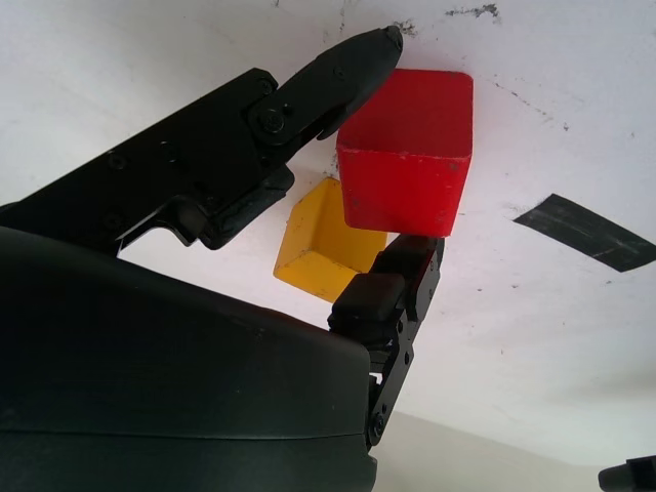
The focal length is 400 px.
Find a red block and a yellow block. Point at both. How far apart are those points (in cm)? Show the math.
Red block: at (404, 148), depth ≈ 13.7 cm
Yellow block: at (324, 251), depth ≈ 20.7 cm
Difference across the image ≈ 4.6 cm
Depth difference = 20.7 − 13.7 = 7.0 cm
Distance = √(difference across the image² + depth difference²) = √(4.6² + 7.0²) = 8.4 cm
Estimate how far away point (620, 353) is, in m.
0.35
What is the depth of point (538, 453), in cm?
85.3
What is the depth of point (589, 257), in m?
0.24
